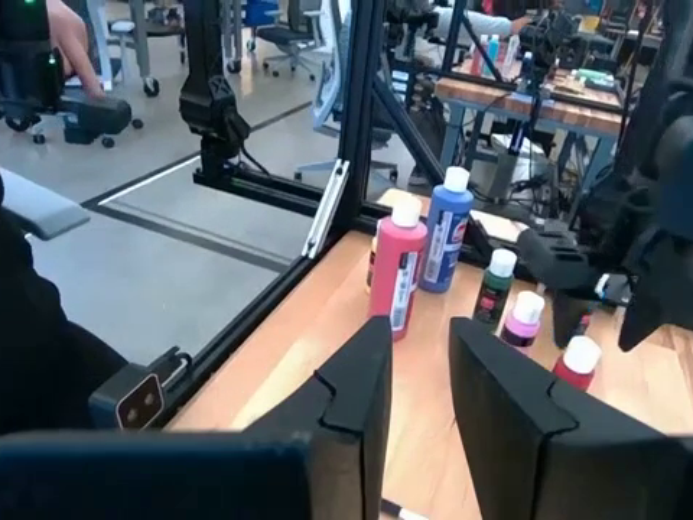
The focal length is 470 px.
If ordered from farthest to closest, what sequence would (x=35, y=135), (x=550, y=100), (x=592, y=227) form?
(x=35, y=135)
(x=550, y=100)
(x=592, y=227)

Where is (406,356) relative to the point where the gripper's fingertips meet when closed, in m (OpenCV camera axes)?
(0.048, 0.088, 0.404)

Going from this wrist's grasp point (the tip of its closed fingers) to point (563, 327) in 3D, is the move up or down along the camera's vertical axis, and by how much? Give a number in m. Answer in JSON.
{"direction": "down", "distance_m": 0.037}

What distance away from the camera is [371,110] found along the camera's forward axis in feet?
2.106

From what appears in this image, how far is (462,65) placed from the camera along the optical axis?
6.820 feet

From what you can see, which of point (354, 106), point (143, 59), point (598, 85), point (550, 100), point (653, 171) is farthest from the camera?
point (143, 59)

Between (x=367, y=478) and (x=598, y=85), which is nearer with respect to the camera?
(x=367, y=478)

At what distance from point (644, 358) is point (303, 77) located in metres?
5.014

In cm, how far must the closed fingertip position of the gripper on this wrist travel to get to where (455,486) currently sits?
33.3

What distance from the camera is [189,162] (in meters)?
3.002

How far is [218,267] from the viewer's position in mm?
2072

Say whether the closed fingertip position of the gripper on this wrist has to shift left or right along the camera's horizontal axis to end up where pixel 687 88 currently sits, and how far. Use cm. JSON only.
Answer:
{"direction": "right", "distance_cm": 18.7}

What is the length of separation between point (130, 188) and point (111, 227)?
16.65 inches

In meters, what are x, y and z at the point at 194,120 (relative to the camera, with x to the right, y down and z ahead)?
(-0.239, -0.221, 0.759)

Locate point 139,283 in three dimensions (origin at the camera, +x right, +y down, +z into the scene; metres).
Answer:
(-0.819, 0.094, 1.927)

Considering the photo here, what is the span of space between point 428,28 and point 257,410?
1998mm

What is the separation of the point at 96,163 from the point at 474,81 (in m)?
2.206

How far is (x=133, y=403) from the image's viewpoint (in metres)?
0.380

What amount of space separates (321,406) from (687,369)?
630mm

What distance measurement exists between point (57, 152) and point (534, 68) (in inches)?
106.64

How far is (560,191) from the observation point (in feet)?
8.168

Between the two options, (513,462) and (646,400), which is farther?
(646,400)

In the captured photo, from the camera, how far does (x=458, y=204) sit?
1.790 ft

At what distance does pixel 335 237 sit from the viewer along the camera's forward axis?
0.713 metres

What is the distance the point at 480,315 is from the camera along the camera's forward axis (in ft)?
1.822

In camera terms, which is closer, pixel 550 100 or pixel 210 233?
pixel 550 100

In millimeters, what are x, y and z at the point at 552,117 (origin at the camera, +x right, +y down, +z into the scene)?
(769, -531, 1688)
